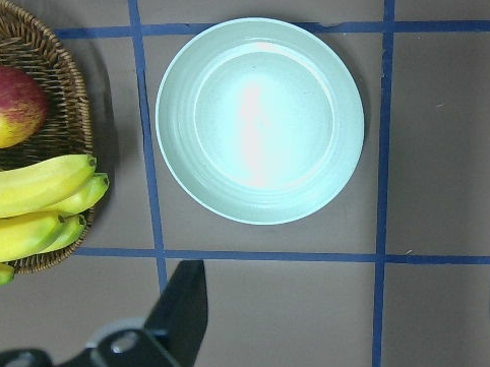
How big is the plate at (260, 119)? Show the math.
Physical size ≈ 19.7 cm
Edges: (156, 121), (364, 121)
Size in pixels = 364 - 156 = 208 px
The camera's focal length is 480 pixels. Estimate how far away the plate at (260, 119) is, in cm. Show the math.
Depth = focal length × physical size / size in pixels = 480 × 19.7 / 208 = 45.5 cm
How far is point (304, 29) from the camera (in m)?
0.441
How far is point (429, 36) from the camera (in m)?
0.436
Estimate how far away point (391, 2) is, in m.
0.431
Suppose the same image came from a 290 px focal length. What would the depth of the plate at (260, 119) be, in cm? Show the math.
Depth = focal length × physical size / size in pixels = 290 × 19.7 / 208 = 27.5 cm
